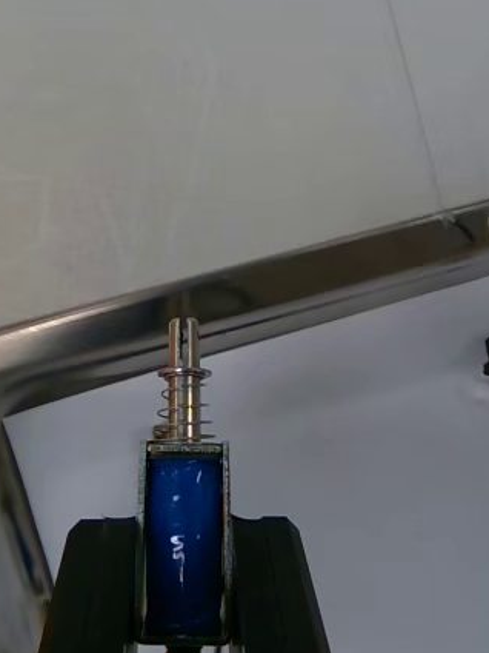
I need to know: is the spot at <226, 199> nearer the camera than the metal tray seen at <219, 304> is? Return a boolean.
False

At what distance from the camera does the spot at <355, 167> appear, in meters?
About 0.178 meters

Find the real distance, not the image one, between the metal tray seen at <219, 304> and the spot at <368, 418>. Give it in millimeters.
About 67 millimeters

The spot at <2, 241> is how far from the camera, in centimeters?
About 16.6 centimeters

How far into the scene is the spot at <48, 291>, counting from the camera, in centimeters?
About 17.0 centimeters

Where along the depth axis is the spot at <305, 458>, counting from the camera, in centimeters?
About 18.5 centimeters

